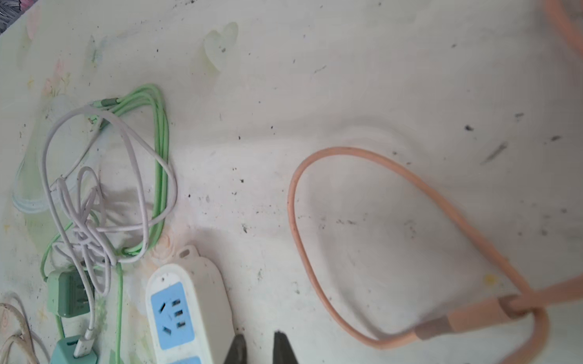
Operator: Which is further off, the point at (418,47) or the point at (8,219)?
Robot: In terms of distance to the camera, between the point at (418,47) and the point at (8,219) the larger belongs to the point at (8,219).
Operator: The point at (318,80) closer than the point at (520,261)?
Robot: no
Operator: Who's farther from the camera here, the point at (69,69) or the point at (496,143)?
Robot: Comparing the point at (69,69) with the point at (496,143), the object at greater depth is the point at (69,69).
Operator: Looking at this photo, what's the depth of the point at (304,317) in mm?
Robot: Looking through the camera, the point at (304,317) is about 150 mm away.
